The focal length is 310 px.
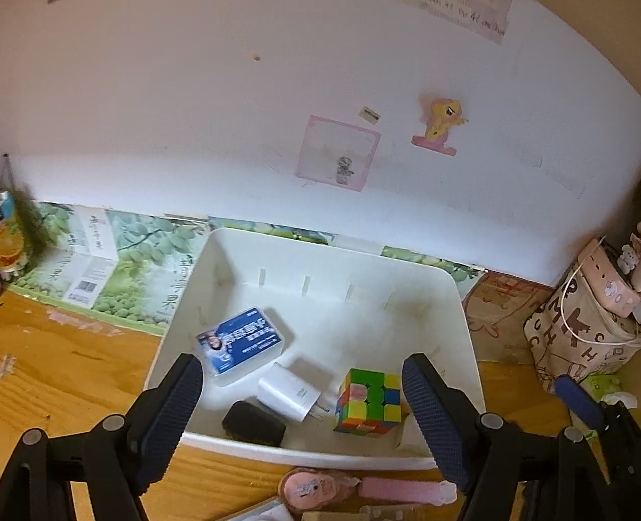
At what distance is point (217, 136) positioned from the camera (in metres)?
0.284

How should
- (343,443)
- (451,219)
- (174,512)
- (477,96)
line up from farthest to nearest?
1. (451,219)
2. (343,443)
3. (477,96)
4. (174,512)

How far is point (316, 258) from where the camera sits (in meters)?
0.380

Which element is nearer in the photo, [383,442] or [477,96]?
[477,96]

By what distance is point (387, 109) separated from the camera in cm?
26.4

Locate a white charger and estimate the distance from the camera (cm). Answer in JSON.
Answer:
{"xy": [293, 394], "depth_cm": 26.6}

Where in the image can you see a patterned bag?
(583, 338)

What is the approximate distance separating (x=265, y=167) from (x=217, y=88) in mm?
96

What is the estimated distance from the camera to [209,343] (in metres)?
0.302

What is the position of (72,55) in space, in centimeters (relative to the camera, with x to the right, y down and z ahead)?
(-25.6, -22.6, 19.8)

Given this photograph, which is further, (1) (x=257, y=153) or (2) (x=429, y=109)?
(1) (x=257, y=153)

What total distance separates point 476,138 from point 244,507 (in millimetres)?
421

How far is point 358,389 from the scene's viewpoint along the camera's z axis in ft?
0.910

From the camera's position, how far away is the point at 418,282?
0.396 m

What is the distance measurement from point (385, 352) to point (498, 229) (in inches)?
8.32

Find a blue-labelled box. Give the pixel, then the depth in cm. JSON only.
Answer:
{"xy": [242, 345], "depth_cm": 30.8}

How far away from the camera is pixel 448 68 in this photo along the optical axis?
9.07 inches

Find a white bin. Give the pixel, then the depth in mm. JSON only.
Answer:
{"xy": [464, 338], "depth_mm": 316}

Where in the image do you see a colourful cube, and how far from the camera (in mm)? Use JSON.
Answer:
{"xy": [370, 401], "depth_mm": 269}

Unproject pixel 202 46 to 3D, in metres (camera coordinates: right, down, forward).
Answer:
(-0.102, -0.196, 0.220)

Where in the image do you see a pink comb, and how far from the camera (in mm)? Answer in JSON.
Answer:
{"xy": [405, 489], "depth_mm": 236}

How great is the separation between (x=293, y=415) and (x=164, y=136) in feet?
1.010

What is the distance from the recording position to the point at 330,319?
398 mm
